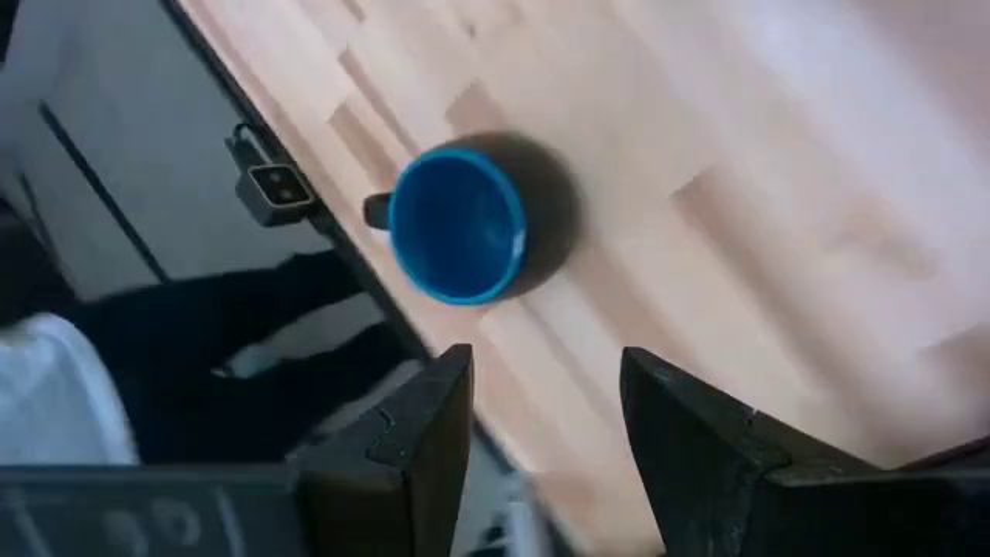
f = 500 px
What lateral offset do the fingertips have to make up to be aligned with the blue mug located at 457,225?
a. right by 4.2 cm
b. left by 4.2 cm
b

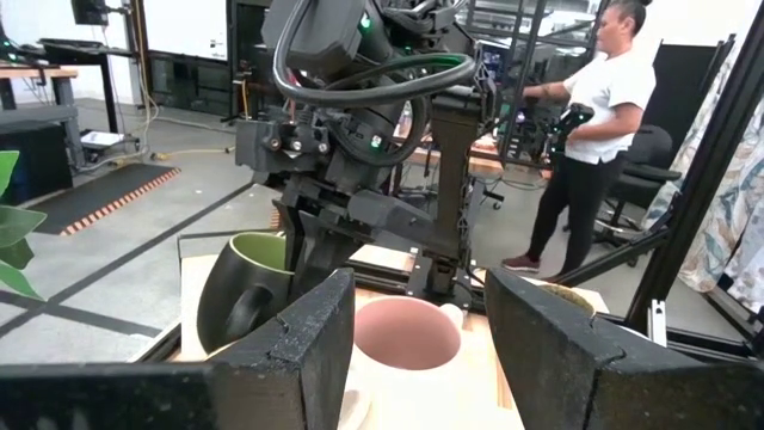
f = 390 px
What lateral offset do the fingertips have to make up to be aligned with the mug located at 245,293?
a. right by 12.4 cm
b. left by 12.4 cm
b

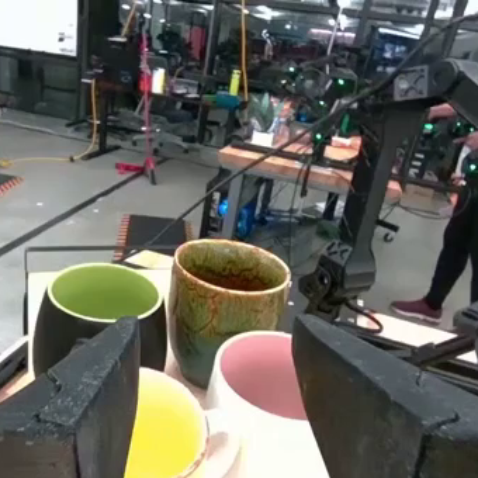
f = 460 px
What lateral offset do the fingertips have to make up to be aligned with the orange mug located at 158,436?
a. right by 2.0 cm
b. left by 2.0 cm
b

